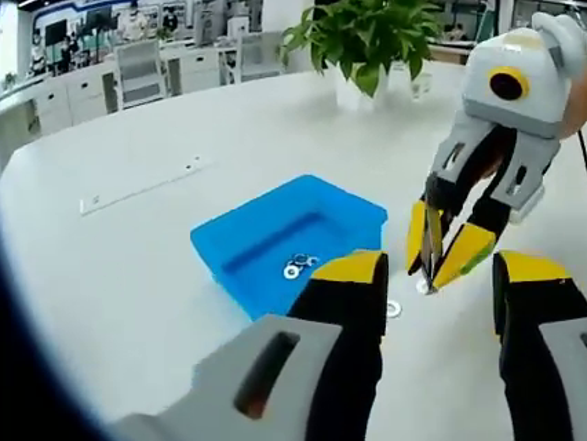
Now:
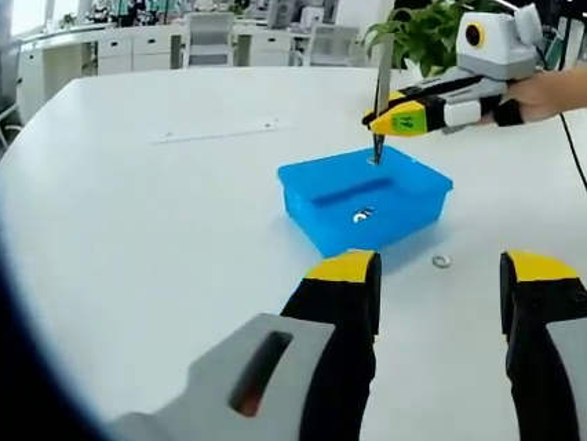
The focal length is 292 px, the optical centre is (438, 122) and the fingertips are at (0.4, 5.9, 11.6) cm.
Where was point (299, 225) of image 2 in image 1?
[227, 290]
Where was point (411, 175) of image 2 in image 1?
[342, 208]
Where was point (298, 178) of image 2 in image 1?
[213, 239]
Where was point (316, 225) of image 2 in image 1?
[241, 290]
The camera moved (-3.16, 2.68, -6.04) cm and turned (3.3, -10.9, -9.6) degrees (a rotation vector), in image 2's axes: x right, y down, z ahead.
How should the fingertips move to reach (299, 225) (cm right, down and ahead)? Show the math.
Match in image 1: (227, 290)
Lens distortion: too large to triangulate
Depth ≈ 26.2 cm
Right of the camera ≈ -14.3 cm
Down from the camera ≈ 10.6 cm
From the fingertips = (right, down, depth) - fingertips = (-14.3, 10.6, 26.2) - (0.4, 5.9, 11.6) = (-14.7, 4.7, 14.6) cm
Between the fingers? no
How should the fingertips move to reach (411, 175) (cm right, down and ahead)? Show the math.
Match in image 1: (342, 208)
Lens distortion: too large to triangulate
Depth ≈ 37.2 cm
Right of the camera ≈ -3.5 cm
Down from the camera ≈ 6.9 cm
From the fingertips = (right, down, depth) - fingertips = (-3.5, 6.9, 37.2) - (0.4, 5.9, 11.6) = (-3.9, 1.0, 25.6) cm
Between the fingers? no
